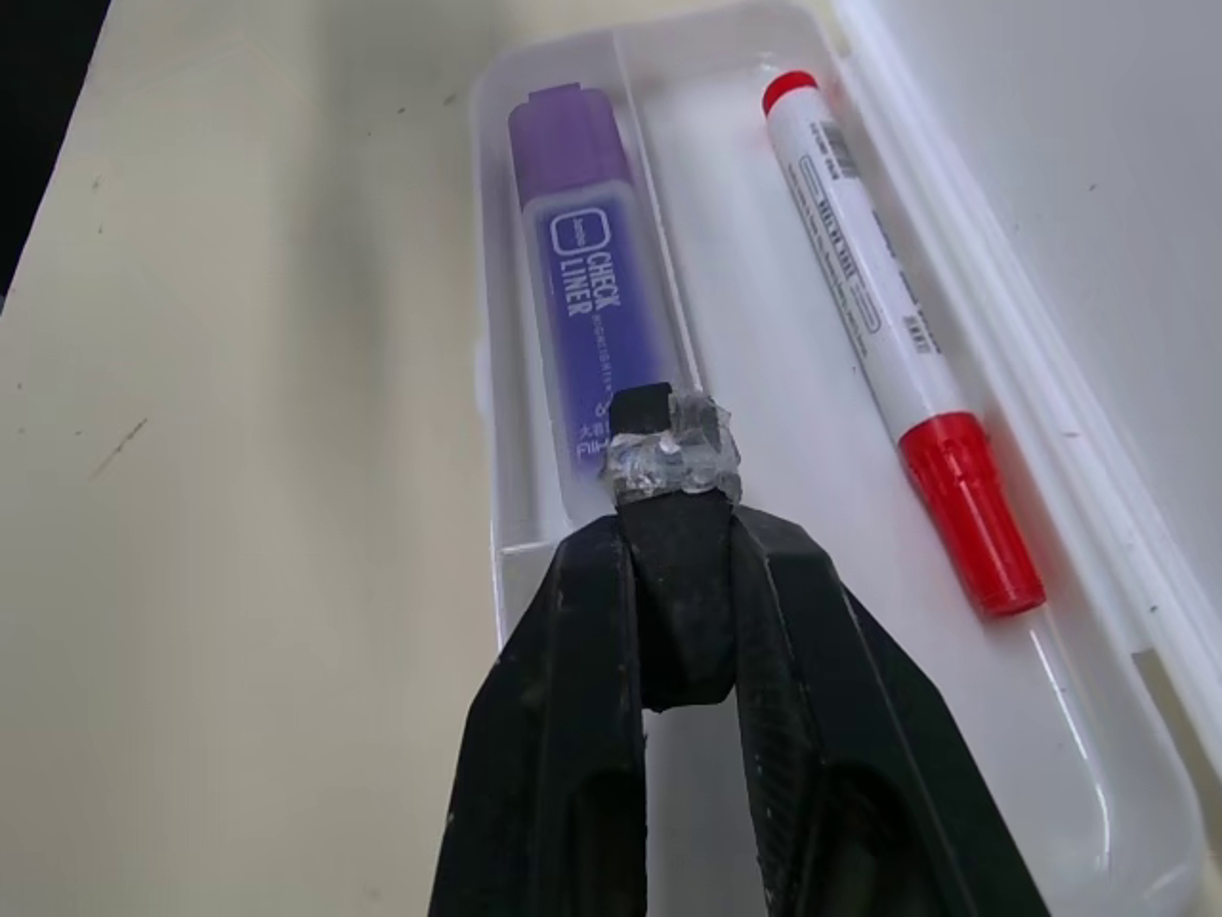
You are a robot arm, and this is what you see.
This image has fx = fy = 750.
Estimate how far the red marker at x=888, y=325 lies from the purple marker at x=594, y=268 in the physical scene. Tell me briefly.
Answer:
Roughly 5.8 centimetres.
Depth to the purple marker at x=594, y=268, please. Tell me briefly.
Answer:
Estimated at 14.7 centimetres.
Compute the depth of the red marker at x=888, y=325 in camera coordinates. Tell me briefly.
Answer:
Depth: 14.6 centimetres.
Any idea how wide the red marker at x=888, y=325 is? Tell me briefly.
Answer:
Somewhere near 1.4 centimetres.
